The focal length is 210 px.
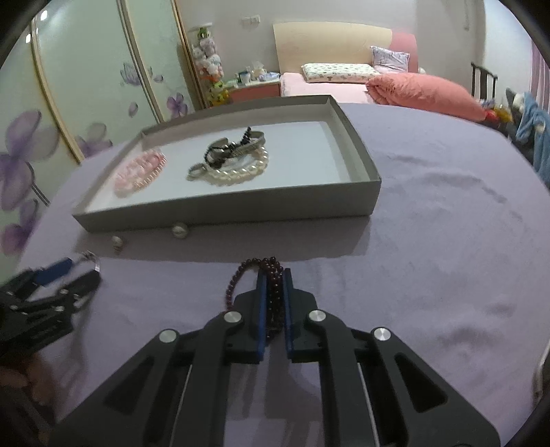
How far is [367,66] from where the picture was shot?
4.436 feet

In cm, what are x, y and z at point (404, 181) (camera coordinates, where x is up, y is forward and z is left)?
(4.1, 16.9, -12.2)

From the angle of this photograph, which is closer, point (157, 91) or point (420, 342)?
point (420, 342)

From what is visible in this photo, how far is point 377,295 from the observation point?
112 millimetres

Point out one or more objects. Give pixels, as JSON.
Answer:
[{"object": "dark red bead bracelet", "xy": [272, 275]}]

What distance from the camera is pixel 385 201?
0.157 metres

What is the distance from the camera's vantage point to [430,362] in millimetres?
76

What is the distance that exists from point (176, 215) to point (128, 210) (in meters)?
0.049

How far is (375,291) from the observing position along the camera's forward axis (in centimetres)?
11.3

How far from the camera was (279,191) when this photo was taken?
0.131 m

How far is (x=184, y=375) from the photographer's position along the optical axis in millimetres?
54

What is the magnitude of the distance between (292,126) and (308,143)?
5.2 centimetres

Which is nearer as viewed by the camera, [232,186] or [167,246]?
[167,246]

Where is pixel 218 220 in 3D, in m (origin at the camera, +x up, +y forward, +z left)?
(0.003, 0.158, 0.043)

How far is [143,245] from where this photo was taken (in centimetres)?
16.2

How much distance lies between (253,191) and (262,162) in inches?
2.95

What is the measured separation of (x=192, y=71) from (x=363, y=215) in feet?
7.280

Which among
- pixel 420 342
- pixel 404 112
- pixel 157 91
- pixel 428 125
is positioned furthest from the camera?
pixel 157 91
